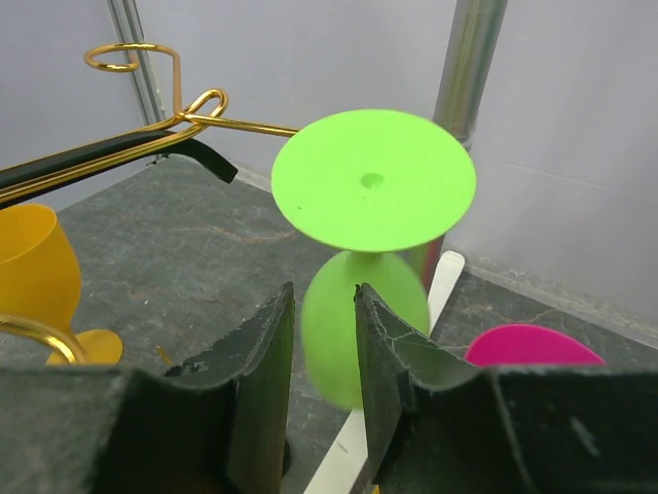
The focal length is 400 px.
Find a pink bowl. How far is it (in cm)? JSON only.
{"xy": [512, 344], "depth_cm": 23.9}
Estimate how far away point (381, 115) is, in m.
0.161
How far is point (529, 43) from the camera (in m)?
0.343
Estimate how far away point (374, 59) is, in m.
0.439
